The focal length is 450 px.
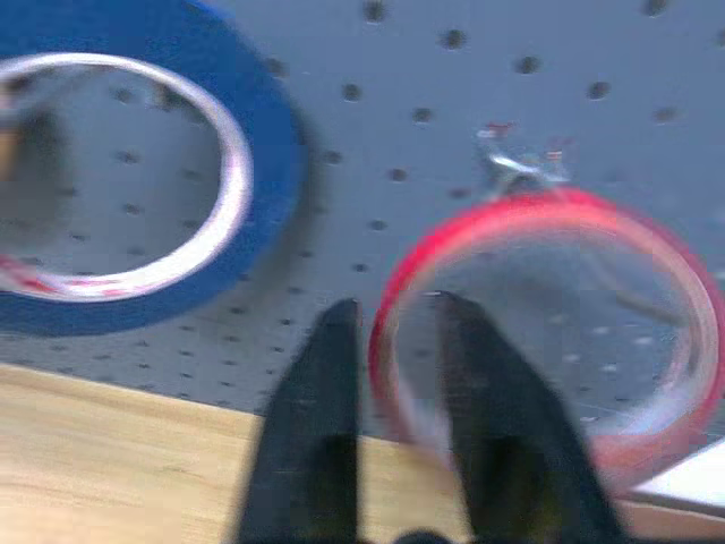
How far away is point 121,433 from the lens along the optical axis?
25.3cm

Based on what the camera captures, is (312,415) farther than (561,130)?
No

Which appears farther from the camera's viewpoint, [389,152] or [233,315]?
[233,315]

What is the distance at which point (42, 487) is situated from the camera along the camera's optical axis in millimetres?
232

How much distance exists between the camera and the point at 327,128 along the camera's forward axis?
151mm

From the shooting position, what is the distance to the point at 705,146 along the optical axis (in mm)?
151

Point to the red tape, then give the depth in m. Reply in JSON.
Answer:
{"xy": [544, 319], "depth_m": 0.197}

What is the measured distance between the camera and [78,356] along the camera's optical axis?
0.858ft

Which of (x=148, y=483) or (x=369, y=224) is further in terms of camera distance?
(x=148, y=483)

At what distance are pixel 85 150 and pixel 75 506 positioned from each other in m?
0.188

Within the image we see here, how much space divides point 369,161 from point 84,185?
0.113 metres

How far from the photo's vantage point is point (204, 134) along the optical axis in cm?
15.4

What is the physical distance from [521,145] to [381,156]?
4.9 cm

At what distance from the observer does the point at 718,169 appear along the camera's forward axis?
0.510 ft

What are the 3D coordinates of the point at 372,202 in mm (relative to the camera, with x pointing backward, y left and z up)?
(-173, -6, 26)

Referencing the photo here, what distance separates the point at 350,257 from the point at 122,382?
18.3cm

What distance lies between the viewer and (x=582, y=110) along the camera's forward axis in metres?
0.145

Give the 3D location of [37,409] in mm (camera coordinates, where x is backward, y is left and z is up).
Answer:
(-251, 181, -80)
